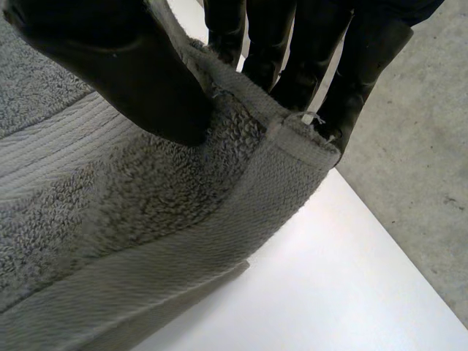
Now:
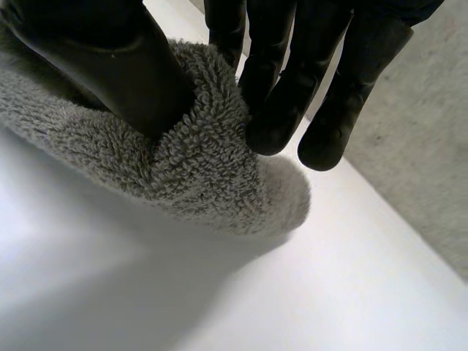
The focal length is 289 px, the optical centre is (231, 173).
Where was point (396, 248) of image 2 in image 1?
[350, 246]
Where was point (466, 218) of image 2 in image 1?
[439, 214]
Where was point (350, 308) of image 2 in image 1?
[259, 318]
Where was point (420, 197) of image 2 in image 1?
[390, 188]
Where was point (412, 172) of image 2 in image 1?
[384, 159]
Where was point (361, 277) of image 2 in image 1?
[287, 280]
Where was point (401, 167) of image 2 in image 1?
[372, 152]
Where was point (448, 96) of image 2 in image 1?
[430, 69]
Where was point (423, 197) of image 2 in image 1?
[393, 189]
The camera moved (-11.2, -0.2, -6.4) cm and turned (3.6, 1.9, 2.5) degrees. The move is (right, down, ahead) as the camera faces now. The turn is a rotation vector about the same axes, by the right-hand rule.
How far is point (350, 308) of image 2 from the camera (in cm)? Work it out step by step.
Same point in image 1: (259, 318)
Lens distortion: small
With the camera's turn undone = (259, 318) rotated by (-3.6, -1.9, -2.5) degrees = (257, 340)
Disparity in x = 257 − 350 = -93 px
Pixels from centre = 257 − 231 = 26 px
Depth = (focal length × move right − pixels from centre × move ahead) / disparity = (289 × (-11.2) − 26 × (-6.4)) / (-93) = (-3236.8 − (-166.4)) / (-93) = -3070.4 / (-93) = 33.0 cm
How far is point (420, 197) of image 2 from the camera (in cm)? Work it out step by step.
Same point in image 1: (390, 188)
Lens distortion: small
With the camera's turn undone = (390, 188) rotated by (-3.6, -1.9, -2.5) degrees = (379, 199)
Disparity in x = 379 − 420 = -41 px
Pixels from centre = 379 − 231 = 148 px
Depth = (focal length × move right − pixels from centre × move ahead) / disparity = (289 × (-11.2) − 148 × (-6.4)) / (-41) = (-3236.8 − (-947.2)) / (-41) = -2289.6 / (-41) = 55.8 cm
